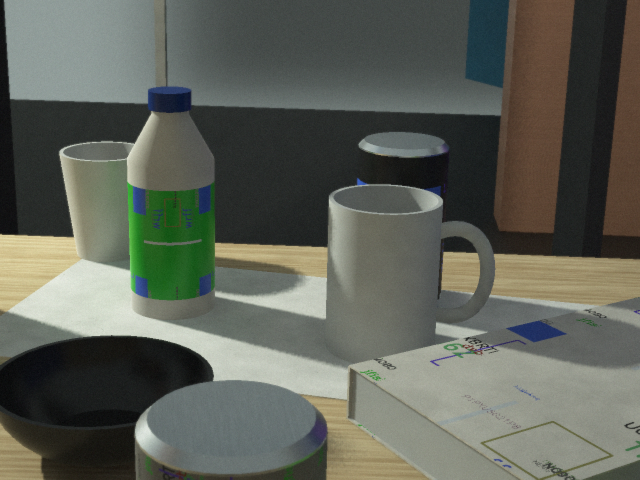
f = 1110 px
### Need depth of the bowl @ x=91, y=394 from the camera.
0.650 m, roughly.

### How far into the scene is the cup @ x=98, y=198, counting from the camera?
I'd estimate 0.883 m.

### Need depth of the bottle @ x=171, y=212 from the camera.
Its depth is about 0.766 m.

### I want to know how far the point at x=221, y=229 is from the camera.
That's 3.400 m.

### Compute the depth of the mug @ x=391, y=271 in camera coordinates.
I'd say 0.701 m.

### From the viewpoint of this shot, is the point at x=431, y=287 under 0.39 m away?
No

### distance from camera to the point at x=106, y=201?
Roughly 0.885 m from the viewpoint.

